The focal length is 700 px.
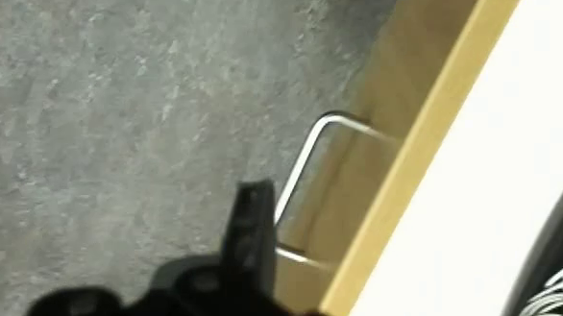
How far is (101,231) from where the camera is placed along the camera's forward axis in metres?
1.350

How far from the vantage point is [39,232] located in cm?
135.4

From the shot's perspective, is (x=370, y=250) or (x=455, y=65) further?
(x=370, y=250)

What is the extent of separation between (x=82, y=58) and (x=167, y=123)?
181 mm

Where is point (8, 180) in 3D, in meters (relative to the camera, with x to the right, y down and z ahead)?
(-0.491, 0.038, 1.309)

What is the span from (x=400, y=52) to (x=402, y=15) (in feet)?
0.109

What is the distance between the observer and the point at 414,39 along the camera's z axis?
402 mm

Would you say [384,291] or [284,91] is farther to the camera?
[284,91]

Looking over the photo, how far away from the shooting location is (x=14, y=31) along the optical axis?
1193 millimetres

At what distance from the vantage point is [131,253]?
4.483 feet

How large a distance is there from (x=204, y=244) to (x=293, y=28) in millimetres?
451

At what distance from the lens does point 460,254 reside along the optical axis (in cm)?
53.3

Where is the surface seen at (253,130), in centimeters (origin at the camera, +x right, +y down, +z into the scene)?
(-4.9, -5.0, 125.7)

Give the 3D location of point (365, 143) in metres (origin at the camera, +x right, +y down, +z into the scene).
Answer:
(0.051, -0.009, 0.426)

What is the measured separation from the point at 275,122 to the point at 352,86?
5.91 inches

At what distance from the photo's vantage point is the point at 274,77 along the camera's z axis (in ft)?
3.990

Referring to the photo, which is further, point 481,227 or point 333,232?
point 481,227

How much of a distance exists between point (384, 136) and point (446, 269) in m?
0.187

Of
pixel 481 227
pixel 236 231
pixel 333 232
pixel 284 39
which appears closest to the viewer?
pixel 236 231

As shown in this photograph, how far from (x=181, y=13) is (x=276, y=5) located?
6.26 inches

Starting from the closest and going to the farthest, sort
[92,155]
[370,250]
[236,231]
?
[236,231] → [370,250] → [92,155]

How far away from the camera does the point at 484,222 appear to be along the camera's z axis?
52.1cm

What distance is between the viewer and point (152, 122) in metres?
1.256
